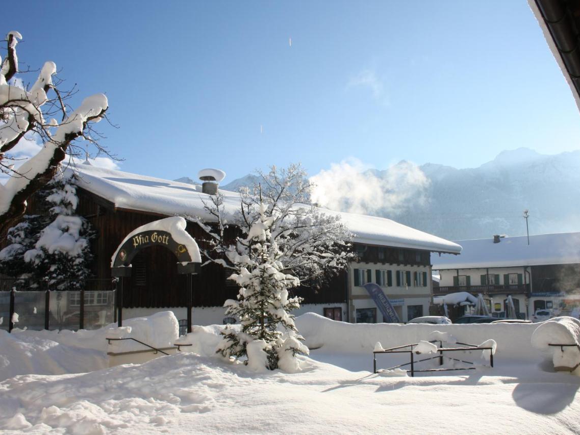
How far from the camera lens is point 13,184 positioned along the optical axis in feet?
38.0

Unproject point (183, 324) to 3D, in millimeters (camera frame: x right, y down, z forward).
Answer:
(-4407, 4455, 22257)

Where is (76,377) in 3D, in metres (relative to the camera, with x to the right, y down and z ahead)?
(-3.73, 2.80, 9.40)

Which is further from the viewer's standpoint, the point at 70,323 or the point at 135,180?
the point at 135,180

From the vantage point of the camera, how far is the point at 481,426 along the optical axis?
6.57 meters

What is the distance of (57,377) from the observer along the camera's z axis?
371 inches

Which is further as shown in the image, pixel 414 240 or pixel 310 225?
pixel 414 240

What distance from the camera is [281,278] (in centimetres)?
1216

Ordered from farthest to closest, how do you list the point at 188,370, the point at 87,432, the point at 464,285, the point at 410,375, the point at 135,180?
1. the point at 464,285
2. the point at 135,180
3. the point at 410,375
4. the point at 188,370
5. the point at 87,432

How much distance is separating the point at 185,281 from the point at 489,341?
1353 centimetres

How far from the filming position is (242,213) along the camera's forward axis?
23801 millimetres

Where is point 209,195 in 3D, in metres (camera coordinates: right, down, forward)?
(-3.56, -0.98, 23.80)

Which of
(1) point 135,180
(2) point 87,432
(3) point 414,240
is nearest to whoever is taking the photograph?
(2) point 87,432

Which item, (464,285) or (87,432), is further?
(464,285)

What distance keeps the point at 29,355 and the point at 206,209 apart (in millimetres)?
12424

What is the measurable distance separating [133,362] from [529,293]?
42400 mm

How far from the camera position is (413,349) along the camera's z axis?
621 inches

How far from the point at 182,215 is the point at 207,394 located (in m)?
14.7

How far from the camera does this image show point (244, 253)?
2289cm

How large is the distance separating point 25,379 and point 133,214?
43.8 ft

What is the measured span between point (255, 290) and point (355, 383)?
316 cm

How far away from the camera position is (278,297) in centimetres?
1215

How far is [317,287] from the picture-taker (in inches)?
1173
